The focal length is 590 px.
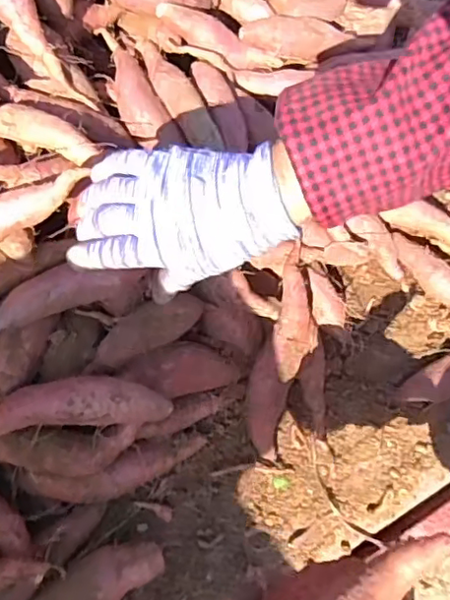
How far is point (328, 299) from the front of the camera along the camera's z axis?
24.34 inches

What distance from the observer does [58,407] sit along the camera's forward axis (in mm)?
512

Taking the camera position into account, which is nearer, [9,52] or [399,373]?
[9,52]

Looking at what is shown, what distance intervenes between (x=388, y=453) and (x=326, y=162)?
37.5 cm

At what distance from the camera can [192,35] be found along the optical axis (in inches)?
24.10

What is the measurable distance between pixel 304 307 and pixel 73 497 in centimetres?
28.1

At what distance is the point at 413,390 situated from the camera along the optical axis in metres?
0.606

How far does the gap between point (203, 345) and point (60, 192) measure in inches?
8.29

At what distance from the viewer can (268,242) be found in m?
0.384

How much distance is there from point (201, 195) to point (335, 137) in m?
0.091

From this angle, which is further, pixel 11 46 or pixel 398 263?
pixel 398 263

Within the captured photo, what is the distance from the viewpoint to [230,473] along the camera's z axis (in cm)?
60.2

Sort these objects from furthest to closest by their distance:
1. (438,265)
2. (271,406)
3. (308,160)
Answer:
(438,265) → (271,406) → (308,160)

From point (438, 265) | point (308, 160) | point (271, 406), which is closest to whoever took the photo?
point (308, 160)

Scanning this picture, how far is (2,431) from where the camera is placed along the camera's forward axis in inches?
21.26

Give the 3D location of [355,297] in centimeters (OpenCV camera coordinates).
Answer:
(14.4, -0.4, 65.9)

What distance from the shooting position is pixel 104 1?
0.606 metres

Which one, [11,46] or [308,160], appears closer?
[308,160]

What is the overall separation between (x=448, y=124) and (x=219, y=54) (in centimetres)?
36.2

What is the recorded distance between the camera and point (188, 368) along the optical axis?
1.908 ft

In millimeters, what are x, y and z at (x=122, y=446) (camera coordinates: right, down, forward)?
(-92, 129, 543)

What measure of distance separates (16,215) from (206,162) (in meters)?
0.185

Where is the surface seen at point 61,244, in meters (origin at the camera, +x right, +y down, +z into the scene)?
(-0.149, -0.051, 0.537)
